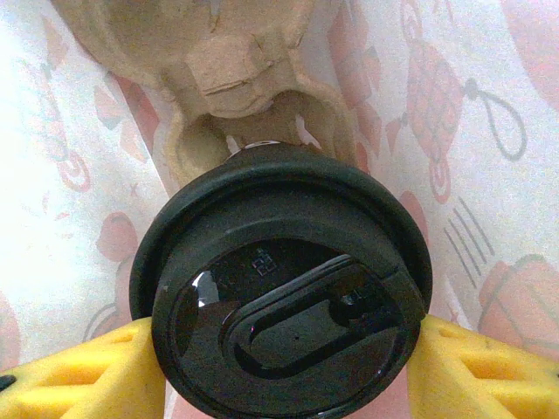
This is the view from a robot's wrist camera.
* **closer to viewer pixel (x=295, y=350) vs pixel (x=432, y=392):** Pixel (x=432, y=392).
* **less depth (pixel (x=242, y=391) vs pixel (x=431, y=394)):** Pixel (x=431, y=394).
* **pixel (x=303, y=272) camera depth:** 0.080 meters.
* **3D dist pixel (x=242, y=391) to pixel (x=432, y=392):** 0.049 meters.
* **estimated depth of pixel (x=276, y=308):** 0.082 meters.
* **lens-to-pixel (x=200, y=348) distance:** 0.085 meters.
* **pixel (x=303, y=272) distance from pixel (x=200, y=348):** 0.033 meters.
